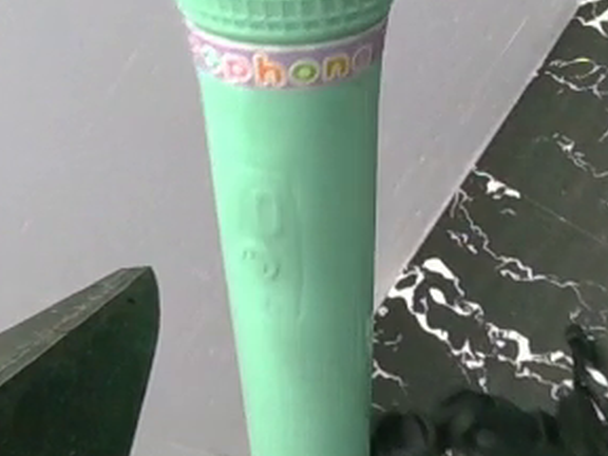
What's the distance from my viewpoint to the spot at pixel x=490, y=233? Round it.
51 cm
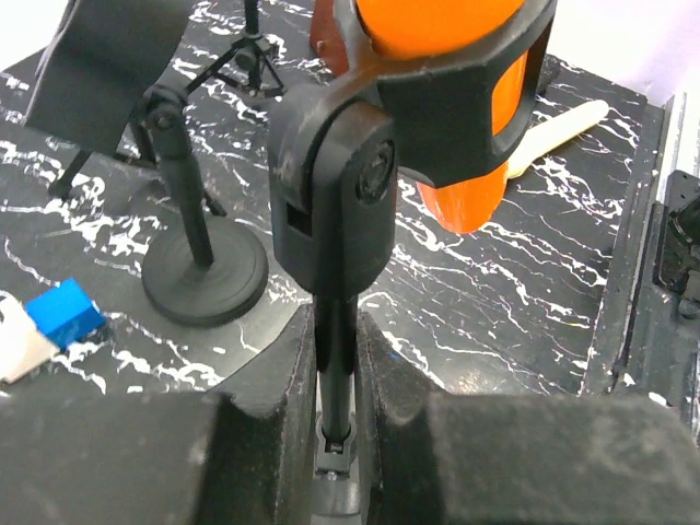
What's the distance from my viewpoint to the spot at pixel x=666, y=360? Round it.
41 cm
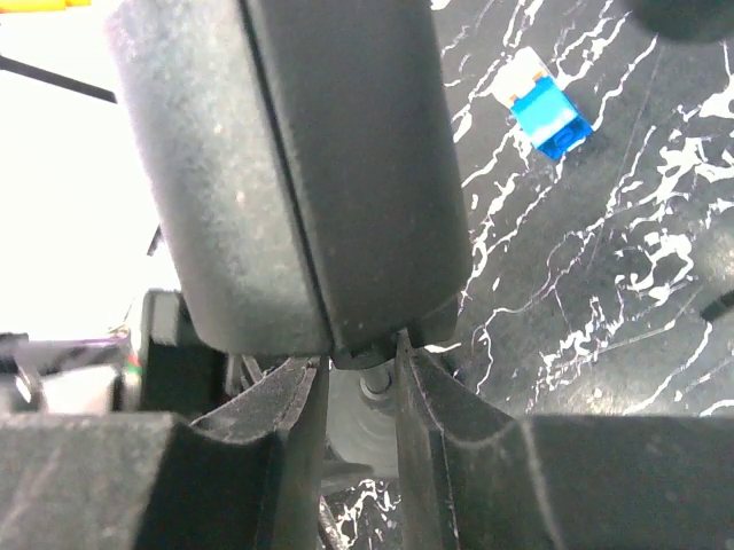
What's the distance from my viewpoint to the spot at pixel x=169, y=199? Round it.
8 cm
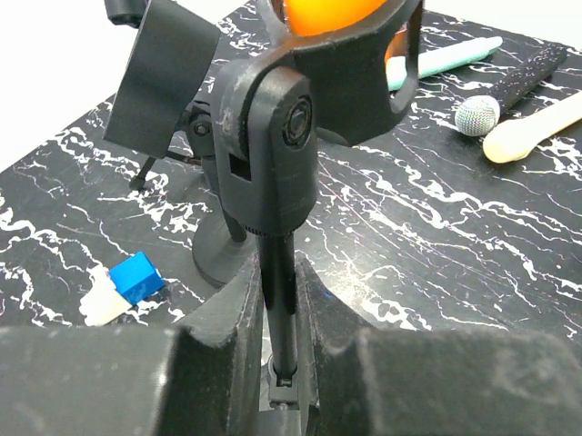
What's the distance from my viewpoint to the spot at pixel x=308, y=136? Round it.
8 cm
